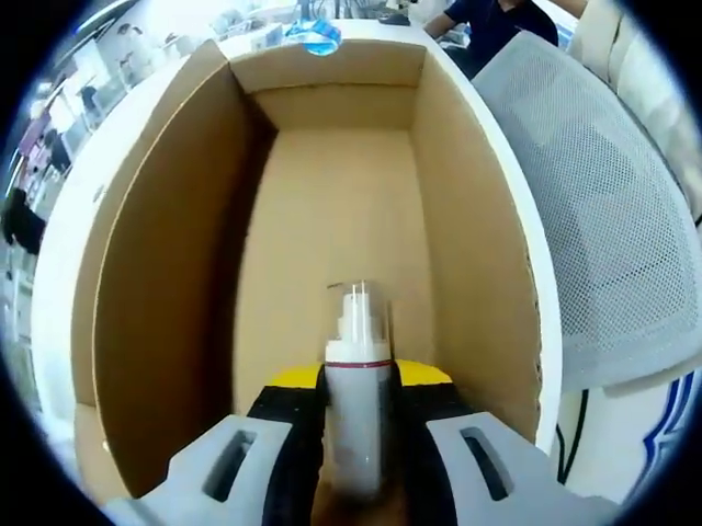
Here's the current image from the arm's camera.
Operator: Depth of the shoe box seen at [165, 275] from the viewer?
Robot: 88 millimeters
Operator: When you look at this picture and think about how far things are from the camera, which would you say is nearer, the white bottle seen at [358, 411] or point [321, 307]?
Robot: the white bottle seen at [358, 411]
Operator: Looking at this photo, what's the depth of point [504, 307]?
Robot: 65 millimeters
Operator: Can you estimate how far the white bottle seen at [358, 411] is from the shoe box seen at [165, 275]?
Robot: 115 millimeters
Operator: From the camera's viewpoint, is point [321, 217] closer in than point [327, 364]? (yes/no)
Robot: no
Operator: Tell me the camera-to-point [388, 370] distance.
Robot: 102 millimeters
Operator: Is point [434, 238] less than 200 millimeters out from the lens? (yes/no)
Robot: yes
